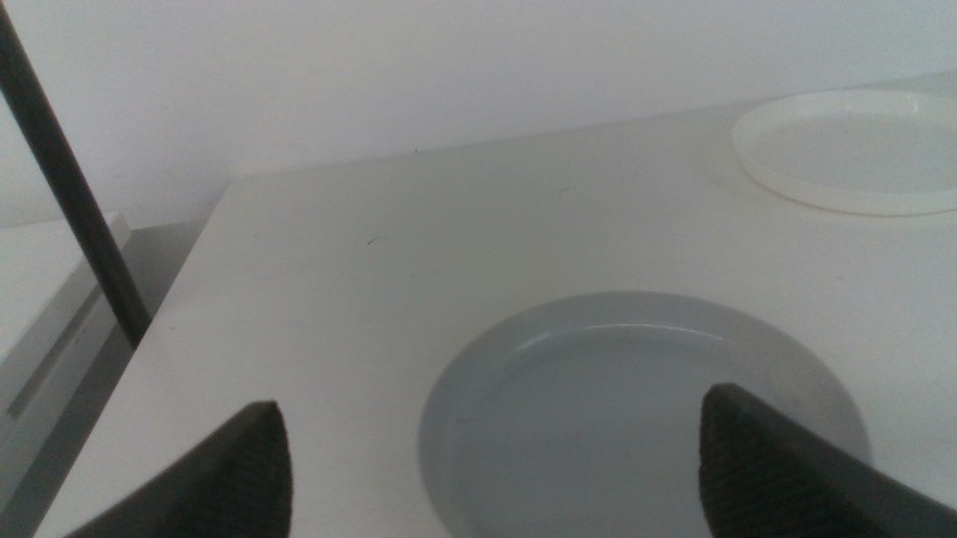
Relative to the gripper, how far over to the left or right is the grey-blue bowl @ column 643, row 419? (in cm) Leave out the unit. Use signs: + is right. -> +7.2
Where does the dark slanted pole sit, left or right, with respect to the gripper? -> left
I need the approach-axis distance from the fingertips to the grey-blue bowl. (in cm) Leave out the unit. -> 16.4
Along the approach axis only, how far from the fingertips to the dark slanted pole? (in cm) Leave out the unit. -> 26.4
